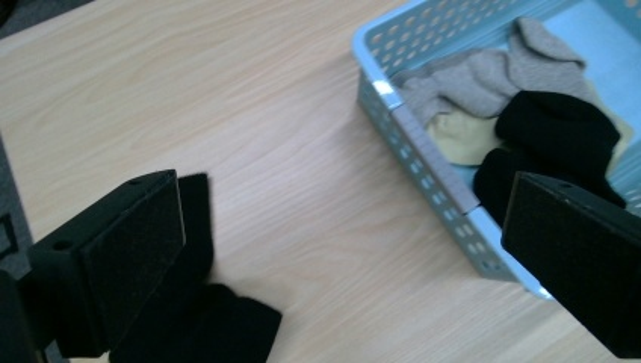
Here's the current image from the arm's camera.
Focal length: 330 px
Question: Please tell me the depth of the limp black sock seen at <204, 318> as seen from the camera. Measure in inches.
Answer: 10.1

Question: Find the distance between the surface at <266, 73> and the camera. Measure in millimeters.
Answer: 319

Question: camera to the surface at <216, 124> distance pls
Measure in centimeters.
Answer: 30.4

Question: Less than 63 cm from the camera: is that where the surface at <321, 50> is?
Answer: yes

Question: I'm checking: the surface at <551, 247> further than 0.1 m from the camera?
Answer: no

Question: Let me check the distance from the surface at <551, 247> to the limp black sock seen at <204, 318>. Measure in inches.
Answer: 9.8

